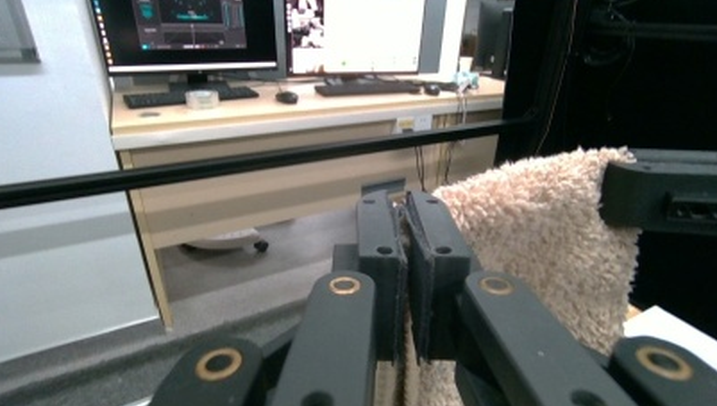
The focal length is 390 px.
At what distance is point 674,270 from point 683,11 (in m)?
0.801

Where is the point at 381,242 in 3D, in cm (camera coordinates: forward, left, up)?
(8.3, -0.5, -0.8)

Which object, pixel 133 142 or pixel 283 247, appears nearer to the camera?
pixel 133 142

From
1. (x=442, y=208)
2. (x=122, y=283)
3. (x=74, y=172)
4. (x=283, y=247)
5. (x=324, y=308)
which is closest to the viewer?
(x=324, y=308)

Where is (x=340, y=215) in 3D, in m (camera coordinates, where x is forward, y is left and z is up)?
(2.196, 0.102, -0.071)

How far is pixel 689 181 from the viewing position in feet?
0.426

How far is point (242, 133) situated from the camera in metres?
1.205

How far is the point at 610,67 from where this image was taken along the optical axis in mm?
1319

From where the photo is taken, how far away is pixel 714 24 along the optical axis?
1.056 meters

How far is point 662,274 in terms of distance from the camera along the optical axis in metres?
1.312

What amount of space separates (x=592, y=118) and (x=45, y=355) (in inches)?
78.92

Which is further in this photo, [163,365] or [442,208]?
[163,365]

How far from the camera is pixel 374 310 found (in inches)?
2.55

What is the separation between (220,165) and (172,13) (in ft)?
2.625

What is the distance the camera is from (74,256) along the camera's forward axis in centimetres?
112.4

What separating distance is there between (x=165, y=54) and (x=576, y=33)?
4.652 feet

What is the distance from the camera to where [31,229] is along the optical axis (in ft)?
3.431

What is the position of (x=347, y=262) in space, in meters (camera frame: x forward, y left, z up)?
(0.086, 0.002, -0.013)

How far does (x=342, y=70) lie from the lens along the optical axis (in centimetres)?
169.8

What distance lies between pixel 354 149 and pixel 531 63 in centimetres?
74.2

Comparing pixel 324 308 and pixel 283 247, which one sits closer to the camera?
pixel 324 308

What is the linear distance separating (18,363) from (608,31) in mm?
2111

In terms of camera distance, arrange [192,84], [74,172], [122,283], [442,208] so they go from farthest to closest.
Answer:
[192,84], [122,283], [74,172], [442,208]
